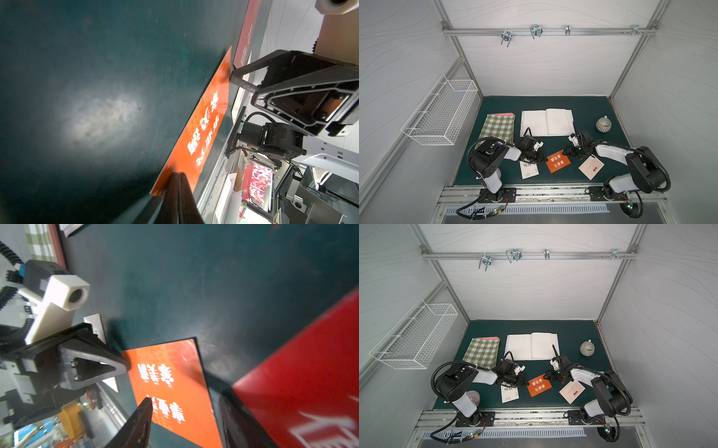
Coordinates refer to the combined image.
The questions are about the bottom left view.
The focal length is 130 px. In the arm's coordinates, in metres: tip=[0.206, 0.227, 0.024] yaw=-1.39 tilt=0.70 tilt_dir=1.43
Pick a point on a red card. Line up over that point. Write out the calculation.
Red card: at (310, 379)
Going straight down, the gripper lands at: (197, 390)
Offset right in the picture ≈ 0.065 m
Offset up in the picture ≈ 0.037 m
Picture right, in the arm's axes = (cos(yaw), sin(yaw)) = (cos(-1.39), sin(-1.39)) = (0.180, -0.984)
Picture up, in the arm's axes = (-sin(yaw), cos(yaw)) = (0.984, 0.180)
Move = offset right · picture right + offset up · picture up = 0.065 · (0.180, -0.984) + 0.037 · (0.984, 0.180) = (0.048, -0.057) m
Target = tip + move = (0.206, 0.227) + (0.048, -0.057) = (0.254, 0.170) m
Length of the move = √(0.048² + (-0.057)²) = 0.075 m
Lined up to begin with (within 0.02 m)? 0.075 ≥ 0.02, so no
